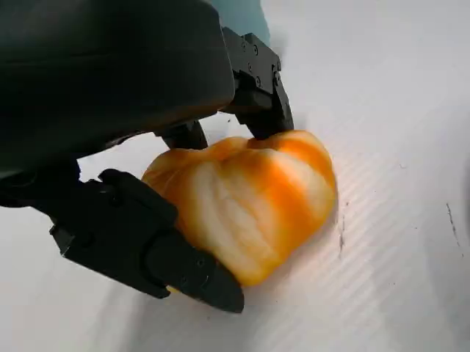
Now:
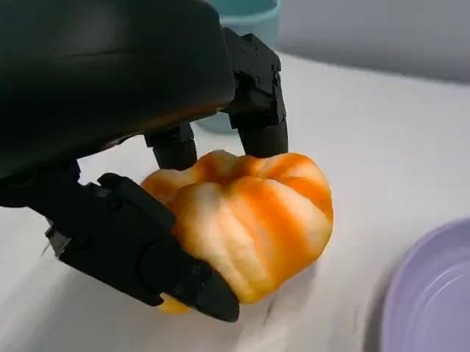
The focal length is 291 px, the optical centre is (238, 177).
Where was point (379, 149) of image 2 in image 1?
[425, 28]
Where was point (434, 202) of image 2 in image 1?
out of view
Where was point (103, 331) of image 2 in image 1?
[178, 310]
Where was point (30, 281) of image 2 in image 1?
[105, 284]
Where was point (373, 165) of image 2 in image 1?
[423, 47]
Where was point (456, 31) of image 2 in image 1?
out of view
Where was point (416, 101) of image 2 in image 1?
out of view
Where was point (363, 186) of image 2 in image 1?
[418, 74]
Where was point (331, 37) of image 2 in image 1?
out of view
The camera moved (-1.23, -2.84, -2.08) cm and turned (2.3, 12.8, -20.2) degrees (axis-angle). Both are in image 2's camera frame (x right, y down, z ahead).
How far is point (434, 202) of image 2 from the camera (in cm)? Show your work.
In image 1: out of view, so can't triangulate
Estimated depth ≈ 20.9 cm
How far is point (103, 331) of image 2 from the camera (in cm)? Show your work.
In image 1: (178, 310)
Lens distortion: small
With the camera's turn undone = (178, 310) rotated by (-2.3, -12.8, 20.2) degrees = (54, 293)
Disparity in x = 54 - 103 = -49 px
Pixels from centre = 54 - 238 = -184 px
Depth = (focal length · move right - pixels from centre · move ahead) / disparity = (291 · (-1.23) - (-184) · (-2.08)) / (-49) = (-357.93 - 382.72) / (-49) = -740.65 / (-49) = 15.1 cm
